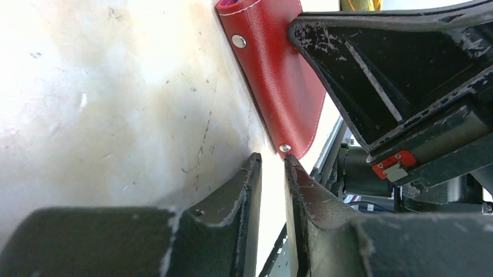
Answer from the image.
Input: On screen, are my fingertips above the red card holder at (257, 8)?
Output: no
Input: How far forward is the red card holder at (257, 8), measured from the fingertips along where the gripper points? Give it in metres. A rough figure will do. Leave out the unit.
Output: 0.03
